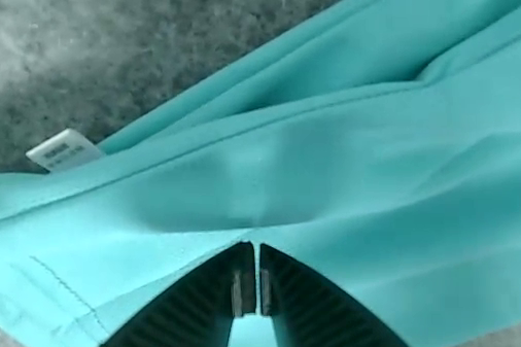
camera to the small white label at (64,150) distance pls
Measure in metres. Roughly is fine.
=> 0.13 m.
